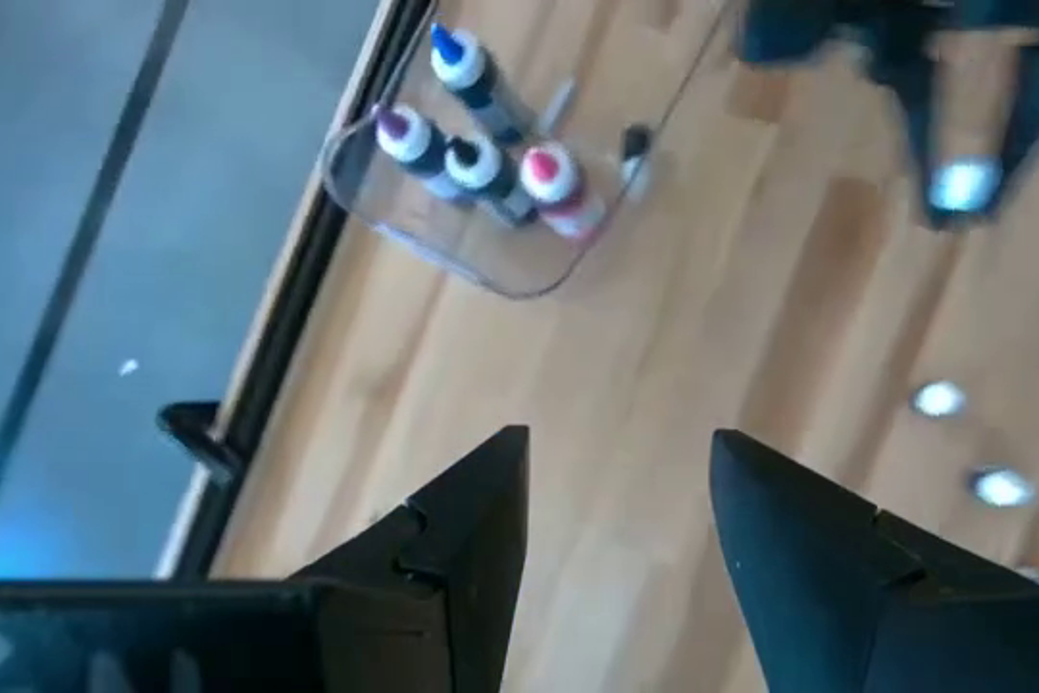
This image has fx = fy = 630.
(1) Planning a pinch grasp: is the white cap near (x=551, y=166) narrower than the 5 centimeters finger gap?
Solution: Yes
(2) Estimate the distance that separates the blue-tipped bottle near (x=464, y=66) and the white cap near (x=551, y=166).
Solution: 8.4 centimeters
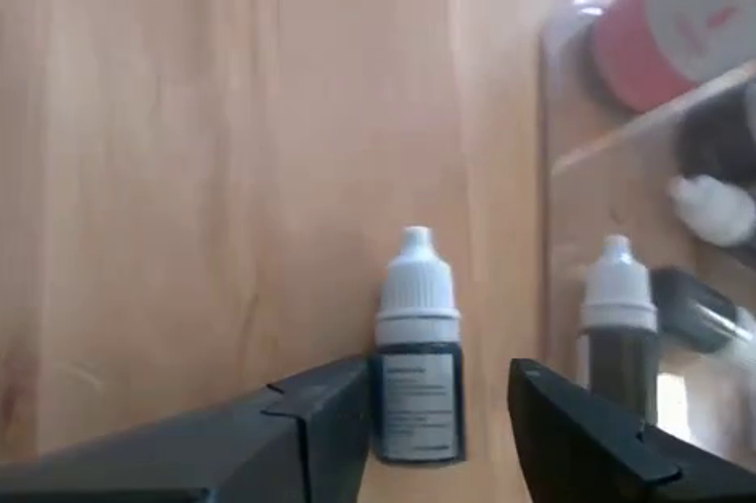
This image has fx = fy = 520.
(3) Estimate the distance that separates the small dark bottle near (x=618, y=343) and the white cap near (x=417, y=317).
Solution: 4.8 centimeters
